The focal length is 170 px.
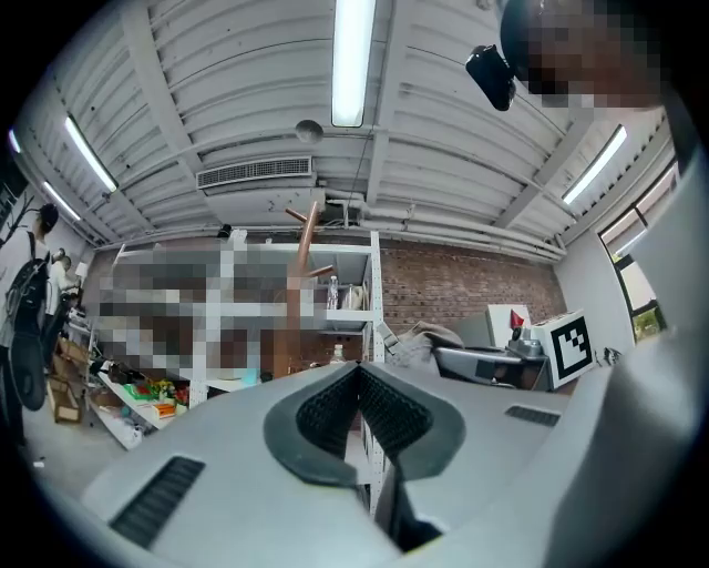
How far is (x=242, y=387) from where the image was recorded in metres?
0.656

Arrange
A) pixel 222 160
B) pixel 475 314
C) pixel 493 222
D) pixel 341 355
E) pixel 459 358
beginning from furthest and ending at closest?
pixel 493 222, pixel 222 160, pixel 475 314, pixel 341 355, pixel 459 358

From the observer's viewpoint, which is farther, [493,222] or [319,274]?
[493,222]

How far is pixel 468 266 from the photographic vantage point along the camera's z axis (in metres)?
1.913

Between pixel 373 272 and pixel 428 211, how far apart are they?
5.084ft

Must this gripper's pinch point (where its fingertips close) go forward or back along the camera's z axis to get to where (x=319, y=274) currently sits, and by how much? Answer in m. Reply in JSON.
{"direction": "forward", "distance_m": 0.353}

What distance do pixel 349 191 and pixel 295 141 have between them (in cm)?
76.6

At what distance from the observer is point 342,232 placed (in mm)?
1851

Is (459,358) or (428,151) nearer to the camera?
(459,358)

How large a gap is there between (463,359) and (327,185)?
197.2 cm

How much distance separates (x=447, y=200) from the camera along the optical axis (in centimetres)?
178.4

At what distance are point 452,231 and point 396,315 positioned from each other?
3.861ft

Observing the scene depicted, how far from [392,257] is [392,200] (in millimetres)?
703

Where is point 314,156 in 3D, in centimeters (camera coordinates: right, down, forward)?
(-41.4, -122.8, 138.5)

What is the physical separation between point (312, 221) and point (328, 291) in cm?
52.9

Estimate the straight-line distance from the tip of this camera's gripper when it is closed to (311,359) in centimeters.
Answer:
143.3

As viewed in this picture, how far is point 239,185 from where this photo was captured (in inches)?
52.48

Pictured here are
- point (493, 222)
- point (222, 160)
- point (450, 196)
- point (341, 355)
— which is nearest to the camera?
point (341, 355)

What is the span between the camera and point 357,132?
1.174 m

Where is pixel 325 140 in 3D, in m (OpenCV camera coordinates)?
(-0.286, -1.303, 1.247)

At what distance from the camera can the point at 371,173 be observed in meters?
1.367

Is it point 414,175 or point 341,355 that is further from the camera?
point 414,175

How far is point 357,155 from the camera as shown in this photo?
138.7cm

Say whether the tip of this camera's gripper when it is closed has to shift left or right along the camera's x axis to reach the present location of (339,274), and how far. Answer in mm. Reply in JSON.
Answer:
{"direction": "left", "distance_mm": 146}

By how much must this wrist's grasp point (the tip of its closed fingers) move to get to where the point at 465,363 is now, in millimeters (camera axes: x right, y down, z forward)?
(118, 40, 51)

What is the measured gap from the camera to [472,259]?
197.7 cm

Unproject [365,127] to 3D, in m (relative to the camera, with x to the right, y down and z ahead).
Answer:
(0.063, -1.135, 0.959)
